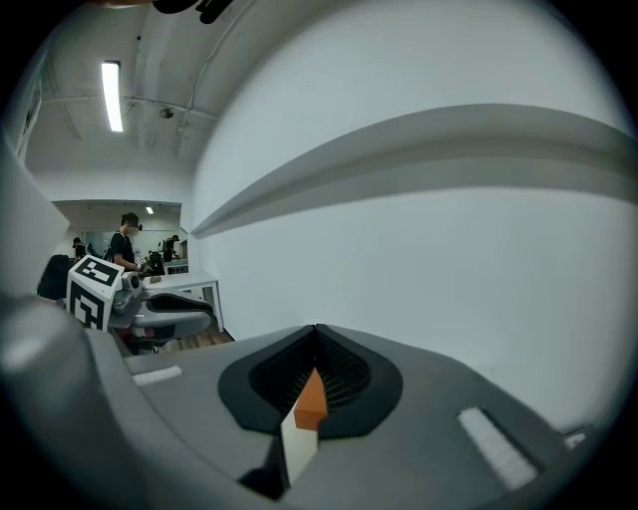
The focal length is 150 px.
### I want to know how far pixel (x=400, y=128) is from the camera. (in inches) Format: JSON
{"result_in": 12.0}

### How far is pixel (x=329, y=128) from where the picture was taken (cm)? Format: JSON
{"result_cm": 38.1}

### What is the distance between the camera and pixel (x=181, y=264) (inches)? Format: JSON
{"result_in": 183.8}

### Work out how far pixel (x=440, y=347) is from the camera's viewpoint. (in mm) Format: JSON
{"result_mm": 358}

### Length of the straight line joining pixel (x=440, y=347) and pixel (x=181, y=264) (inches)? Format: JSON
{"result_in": 282.6}

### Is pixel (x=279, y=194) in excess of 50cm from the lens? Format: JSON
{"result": true}

